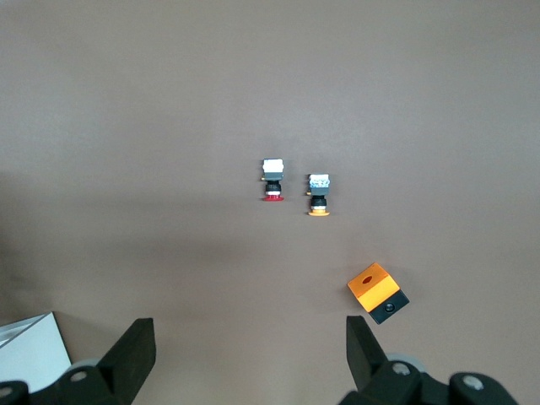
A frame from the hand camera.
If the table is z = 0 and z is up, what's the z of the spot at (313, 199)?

It's 1.7 cm up.

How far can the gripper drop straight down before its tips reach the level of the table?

The tips are 46.1 cm up.

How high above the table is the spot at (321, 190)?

Its height is 3.0 cm.

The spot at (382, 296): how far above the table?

Its height is 7.4 cm.

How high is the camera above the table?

The camera is at 61.5 cm.

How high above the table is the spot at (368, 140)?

It's 0.0 cm up.

